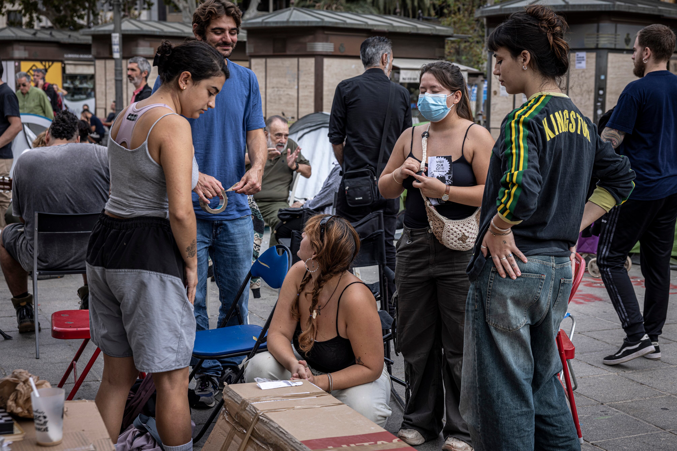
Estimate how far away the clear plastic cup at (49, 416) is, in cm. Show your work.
Endpoints: (48, 387), (47, 445)
Actual span ~ 14.9 cm
Span in pixels = sqrt((48 - 47)**2 + (445 - 387)**2) = 58 px
Focal length ~ 680 px
Depth = focal length * actual span / span in pixels = 680 * 14.9 / 58 = 174.7 cm
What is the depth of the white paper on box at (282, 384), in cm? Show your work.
Endpoints: (258, 386), (302, 381)
Actual span ~ 15.5 cm
Span in pixels = sqrt((302 - 258)**2 + (386 - 381)**2) = 44 px
Depth = focal length * actual span / span in pixels = 680 * 15.5 / 44 = 239.5 cm
